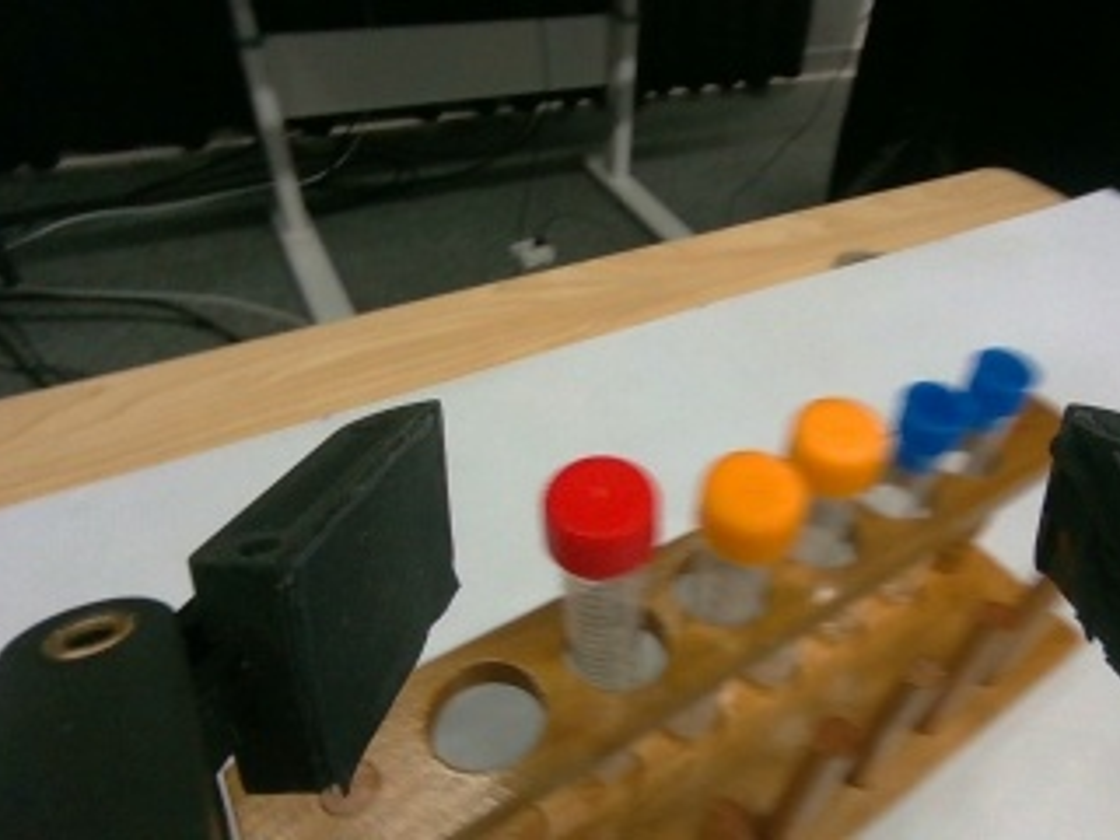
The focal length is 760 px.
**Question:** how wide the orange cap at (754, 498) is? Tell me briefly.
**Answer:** The physical width of the orange cap at (754, 498) comes out to 2.0 cm.

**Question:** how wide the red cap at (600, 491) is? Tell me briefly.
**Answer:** The physical width of the red cap at (600, 491) comes out to 1.8 cm.

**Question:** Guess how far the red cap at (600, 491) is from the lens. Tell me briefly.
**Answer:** In camera coordinates, the red cap at (600, 491) has a depth of 13.3 cm.

